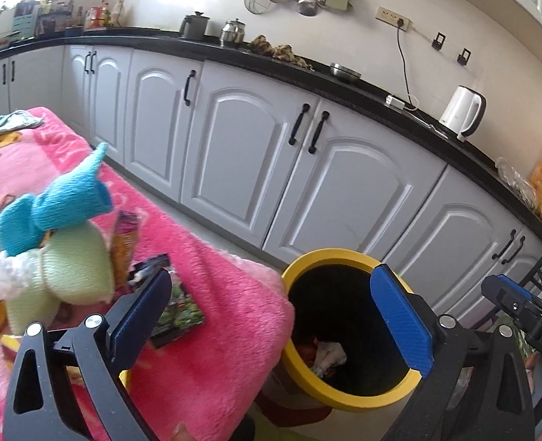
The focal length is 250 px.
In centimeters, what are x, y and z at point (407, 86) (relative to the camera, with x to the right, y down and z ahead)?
(63.8, -60.6, 88.1)

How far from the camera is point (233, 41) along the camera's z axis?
854mm

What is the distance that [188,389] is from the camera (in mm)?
149

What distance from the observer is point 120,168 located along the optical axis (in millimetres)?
1091

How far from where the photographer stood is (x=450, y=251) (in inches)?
25.12

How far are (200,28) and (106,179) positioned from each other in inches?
47.91

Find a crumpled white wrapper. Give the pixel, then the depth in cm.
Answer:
(330, 355), 45.7 cm

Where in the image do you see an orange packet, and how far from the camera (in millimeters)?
[125, 242], 171 millimeters

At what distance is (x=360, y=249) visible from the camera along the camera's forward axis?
771mm

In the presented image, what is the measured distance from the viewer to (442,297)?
0.728 metres

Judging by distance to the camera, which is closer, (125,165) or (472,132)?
(472,132)

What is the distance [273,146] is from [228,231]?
44.3cm

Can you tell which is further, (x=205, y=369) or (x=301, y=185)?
(x=301, y=185)

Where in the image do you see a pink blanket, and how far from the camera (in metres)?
[228,333], 0.198 metres

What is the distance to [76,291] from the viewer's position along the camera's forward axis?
0.431 feet

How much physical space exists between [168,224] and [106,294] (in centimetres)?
13.4

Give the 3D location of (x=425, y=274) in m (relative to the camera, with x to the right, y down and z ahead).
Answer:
(0.536, 0.196, 0.714)

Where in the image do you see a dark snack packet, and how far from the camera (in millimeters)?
[176,309], 190 millimeters

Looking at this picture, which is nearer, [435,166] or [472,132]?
[435,166]

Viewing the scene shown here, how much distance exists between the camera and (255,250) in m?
0.986

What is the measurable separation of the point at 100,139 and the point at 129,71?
48.1 cm
